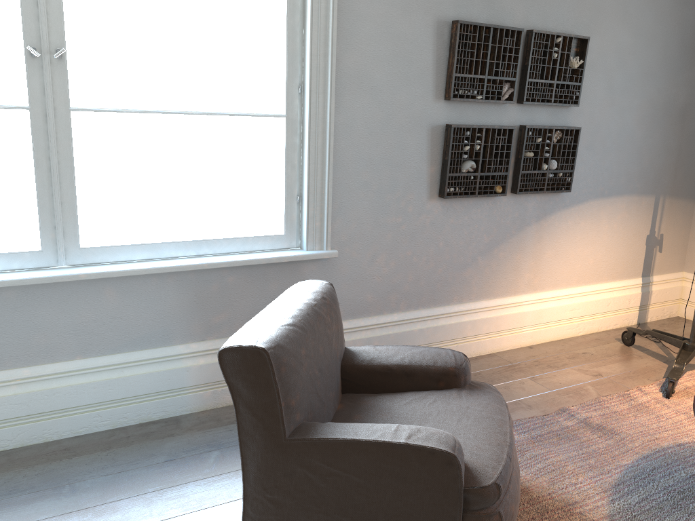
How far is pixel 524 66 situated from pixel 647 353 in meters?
2.06

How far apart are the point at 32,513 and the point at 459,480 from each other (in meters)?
1.59

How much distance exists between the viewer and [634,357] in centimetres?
391

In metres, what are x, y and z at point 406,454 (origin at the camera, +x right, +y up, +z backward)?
(0.17, -0.58, -1.76)

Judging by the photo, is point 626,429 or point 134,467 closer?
point 134,467

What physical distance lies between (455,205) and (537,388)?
115 centimetres

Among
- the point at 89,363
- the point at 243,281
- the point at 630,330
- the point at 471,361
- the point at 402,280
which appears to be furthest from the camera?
the point at 630,330

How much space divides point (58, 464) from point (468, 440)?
5.67 ft

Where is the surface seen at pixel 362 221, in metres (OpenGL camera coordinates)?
(0.08, 0.19, -3.27)

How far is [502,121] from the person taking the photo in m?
3.58

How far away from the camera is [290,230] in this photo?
3.12 m

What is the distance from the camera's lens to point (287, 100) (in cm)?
296

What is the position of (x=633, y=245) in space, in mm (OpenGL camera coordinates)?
(2096, 78, -4410)

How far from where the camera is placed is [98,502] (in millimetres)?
2302

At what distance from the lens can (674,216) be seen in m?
4.56

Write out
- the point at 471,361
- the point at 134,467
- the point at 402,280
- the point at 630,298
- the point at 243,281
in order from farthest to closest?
the point at 630,298 → the point at 471,361 → the point at 402,280 → the point at 243,281 → the point at 134,467

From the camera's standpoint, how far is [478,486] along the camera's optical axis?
1.77 metres

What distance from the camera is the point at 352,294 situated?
132 inches

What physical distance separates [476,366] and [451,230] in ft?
2.79

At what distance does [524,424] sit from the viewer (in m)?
2.93

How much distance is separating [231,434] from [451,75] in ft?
7.14

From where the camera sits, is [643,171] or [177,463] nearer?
[177,463]

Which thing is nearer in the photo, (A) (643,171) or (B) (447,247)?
(B) (447,247)
